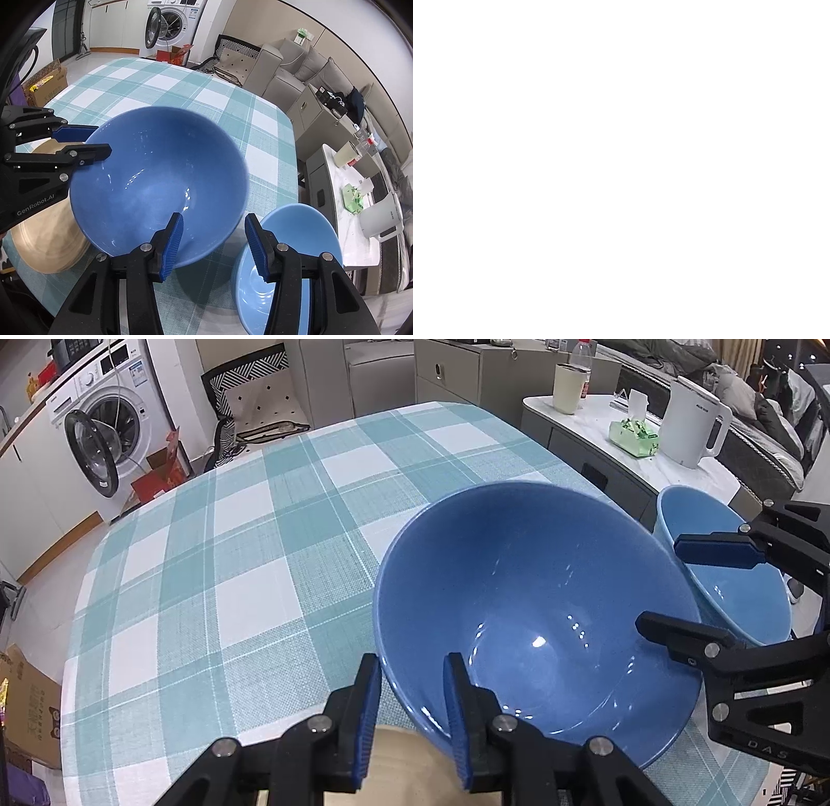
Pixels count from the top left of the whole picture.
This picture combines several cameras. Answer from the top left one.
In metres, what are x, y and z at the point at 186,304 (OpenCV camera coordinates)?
(-0.035, 0.158, 0.149)

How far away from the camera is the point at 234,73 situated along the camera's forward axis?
1.59 m

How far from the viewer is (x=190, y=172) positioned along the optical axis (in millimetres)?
194

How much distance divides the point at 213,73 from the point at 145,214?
1.74 m

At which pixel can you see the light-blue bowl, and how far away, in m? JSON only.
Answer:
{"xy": [306, 232], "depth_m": 0.180}

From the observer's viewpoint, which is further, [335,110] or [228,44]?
[228,44]

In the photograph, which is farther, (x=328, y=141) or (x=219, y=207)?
(x=328, y=141)

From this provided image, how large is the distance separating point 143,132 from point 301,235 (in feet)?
0.81

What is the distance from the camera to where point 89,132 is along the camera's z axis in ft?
0.41

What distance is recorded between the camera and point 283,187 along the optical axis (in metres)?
0.29

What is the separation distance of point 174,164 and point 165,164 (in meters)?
0.01

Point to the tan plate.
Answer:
(49, 232)

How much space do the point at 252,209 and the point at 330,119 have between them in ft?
2.44

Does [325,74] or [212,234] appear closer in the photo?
[212,234]

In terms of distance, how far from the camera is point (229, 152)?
165mm

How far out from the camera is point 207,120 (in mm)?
170

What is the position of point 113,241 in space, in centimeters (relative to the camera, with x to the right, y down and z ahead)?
(-8.7, 5.4, 10.9)

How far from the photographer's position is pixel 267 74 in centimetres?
104.8

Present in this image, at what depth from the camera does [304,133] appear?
0.75 m
